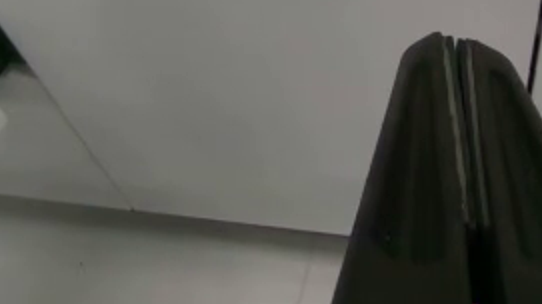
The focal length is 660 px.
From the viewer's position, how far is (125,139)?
1.937ft

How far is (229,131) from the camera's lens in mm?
532

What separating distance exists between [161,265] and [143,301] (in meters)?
0.042

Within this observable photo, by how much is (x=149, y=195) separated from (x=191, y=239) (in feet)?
0.434

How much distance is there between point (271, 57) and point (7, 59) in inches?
8.74

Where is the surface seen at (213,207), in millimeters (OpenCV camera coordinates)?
(-52, 52, 669)

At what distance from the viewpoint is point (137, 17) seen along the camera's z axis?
0.432 m

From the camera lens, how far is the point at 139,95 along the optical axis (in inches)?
20.36

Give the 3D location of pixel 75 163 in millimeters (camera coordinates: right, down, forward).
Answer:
(-178, 8, 658)

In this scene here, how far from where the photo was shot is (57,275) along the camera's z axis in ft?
2.672

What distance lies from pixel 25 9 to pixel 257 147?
0.640 feet

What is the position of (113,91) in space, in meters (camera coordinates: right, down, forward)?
(-0.116, -0.048, 0.521)

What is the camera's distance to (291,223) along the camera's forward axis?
65.5 cm

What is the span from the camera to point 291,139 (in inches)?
20.33

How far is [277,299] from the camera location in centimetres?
73.6

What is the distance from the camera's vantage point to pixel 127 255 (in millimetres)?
806
